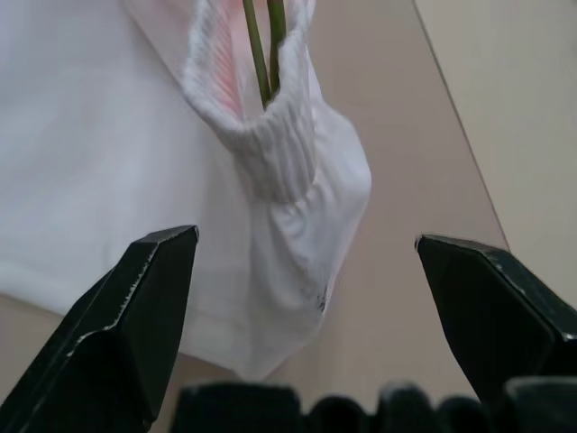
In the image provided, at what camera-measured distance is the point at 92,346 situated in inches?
2.23

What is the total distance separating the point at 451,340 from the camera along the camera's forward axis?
8.5cm

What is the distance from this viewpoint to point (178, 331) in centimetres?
8.3

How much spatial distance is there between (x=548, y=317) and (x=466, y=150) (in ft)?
0.880

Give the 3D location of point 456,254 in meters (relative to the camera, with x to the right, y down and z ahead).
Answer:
(0.039, 0.009, 0.083)

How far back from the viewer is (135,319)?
6.2 centimetres

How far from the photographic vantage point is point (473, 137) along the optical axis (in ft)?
0.991

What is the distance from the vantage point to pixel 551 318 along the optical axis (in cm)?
5.8

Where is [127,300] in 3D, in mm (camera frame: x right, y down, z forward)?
(-28, 15, 62)

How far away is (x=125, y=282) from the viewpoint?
6.5 centimetres

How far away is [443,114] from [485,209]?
0.085 meters

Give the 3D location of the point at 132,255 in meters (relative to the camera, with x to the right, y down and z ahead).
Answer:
(-0.032, 0.008, 0.073)

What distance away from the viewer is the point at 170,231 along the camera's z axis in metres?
0.091

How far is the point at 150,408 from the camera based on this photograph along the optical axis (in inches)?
2.58

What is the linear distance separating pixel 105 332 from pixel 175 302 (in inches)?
0.95
